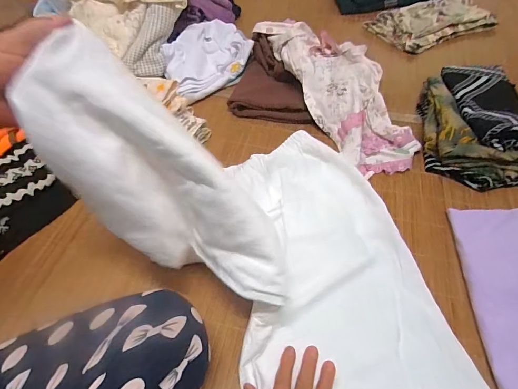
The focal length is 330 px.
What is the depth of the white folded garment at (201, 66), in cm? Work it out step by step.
Opposite edges: (177, 92), (251, 39)
Actual span ≈ 23.0 cm
Span in the image = √((251 − 177)² + (92 − 39)²) = 91 px
Depth = focal length × actual span / span in the image = 330 × 23.0 / 91 = 83.4 cm
